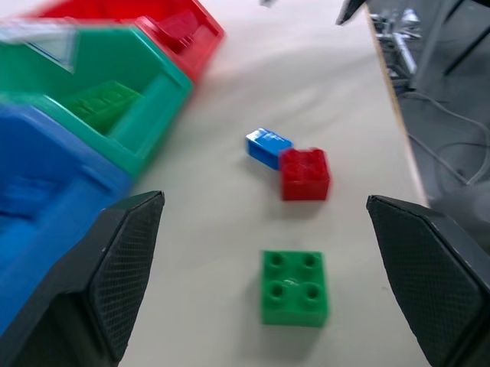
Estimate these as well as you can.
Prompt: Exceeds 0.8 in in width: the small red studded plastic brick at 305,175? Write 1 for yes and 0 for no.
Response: 1

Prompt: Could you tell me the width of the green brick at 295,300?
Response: 1.2 in

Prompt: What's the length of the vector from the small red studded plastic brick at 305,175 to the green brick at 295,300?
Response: 3.4 in

